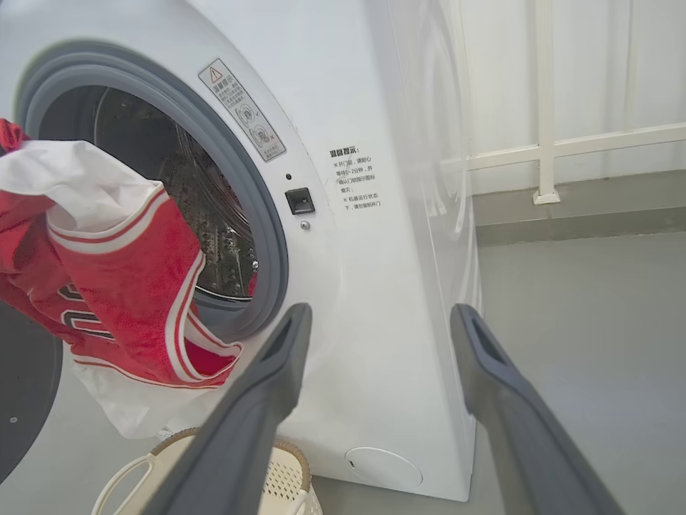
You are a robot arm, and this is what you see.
- Pixel [31, 250] closer than the washing machine door at pixel [20, 386]?
- Yes
- is pixel [452, 227] nearer to camera compared to pixel [614, 172]
- Yes
- camera to pixel [662, 204] distance pls
- I'd estimate 77 centimeters.
- Pick the farther one: pixel [506, 63] or pixel [580, 187].
- The more distant is pixel [580, 187].
- Is distance camera to pixel [472, 91] smaller than 160 centimeters?
- Yes
